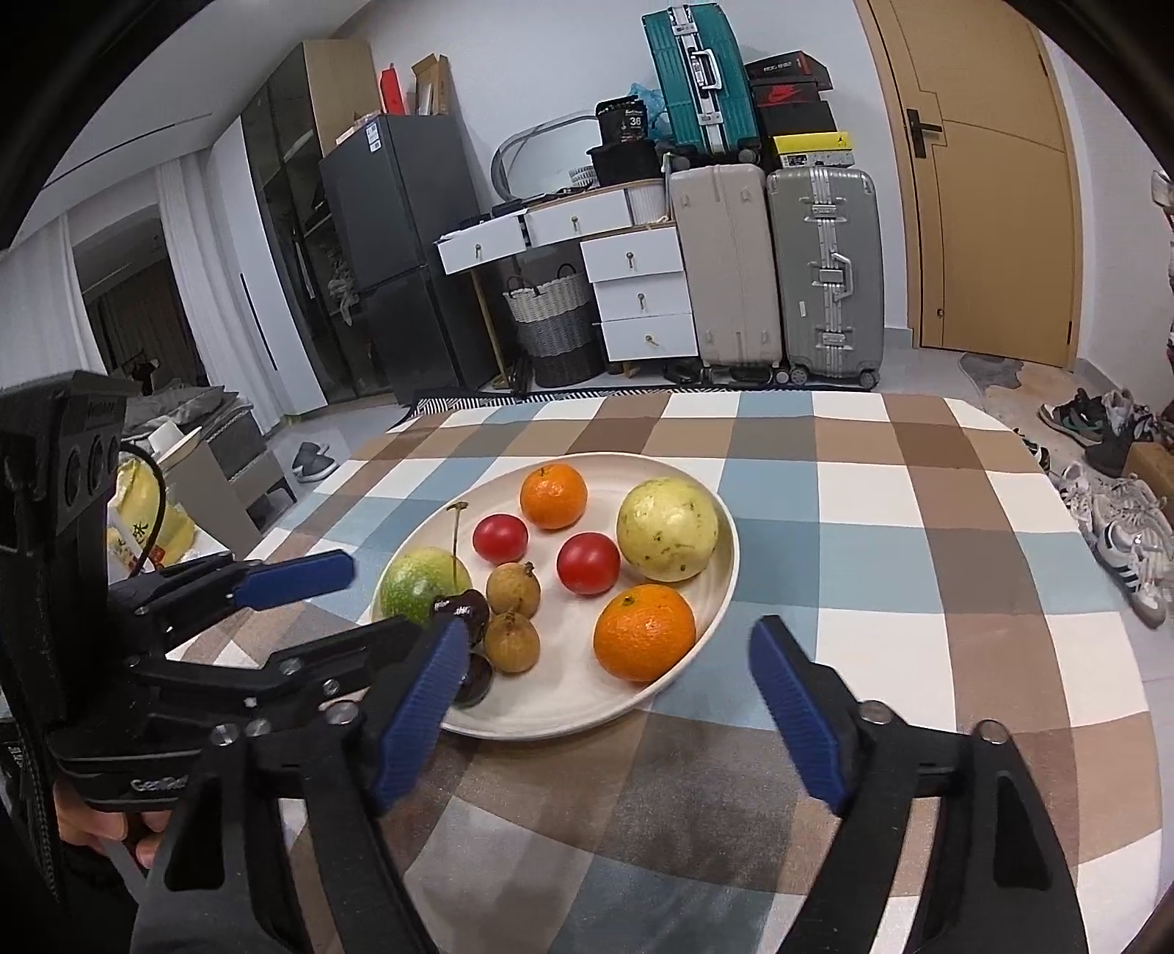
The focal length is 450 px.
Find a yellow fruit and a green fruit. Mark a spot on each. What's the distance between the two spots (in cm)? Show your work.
Yellow fruit: at (666, 529), depth ~ 21.3 cm
Green fruit: at (419, 584), depth ~ 19.6 cm
Gap in the image plane ~ 11.9 cm
Depth gap = 21.3 - 19.6 = 1.7 cm
Distance = sqrt(gap in the image plane**2 + depth gap**2) = sqrt(11.9**2 + 1.7**2) = 12.0 cm
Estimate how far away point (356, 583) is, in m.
0.304
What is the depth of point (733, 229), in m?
1.351
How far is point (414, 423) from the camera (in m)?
0.567
